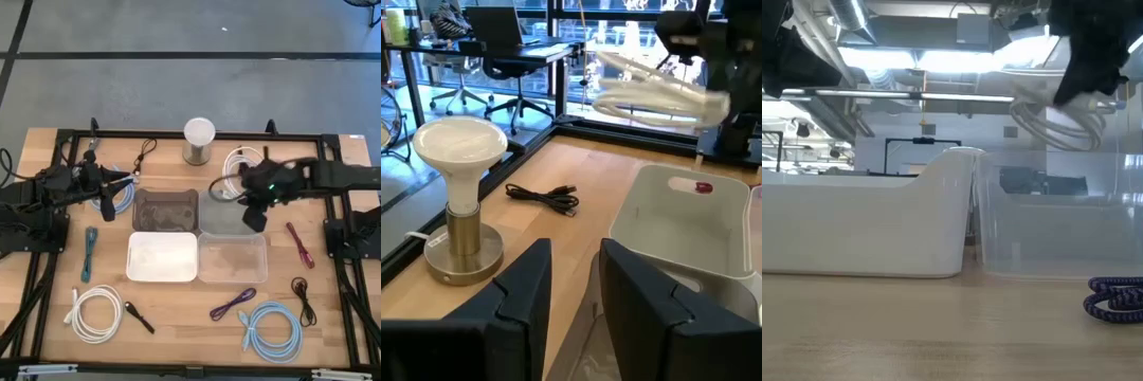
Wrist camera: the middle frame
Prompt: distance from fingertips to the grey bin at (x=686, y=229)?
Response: about 0.413m

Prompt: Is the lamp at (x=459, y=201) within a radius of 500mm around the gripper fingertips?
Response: yes

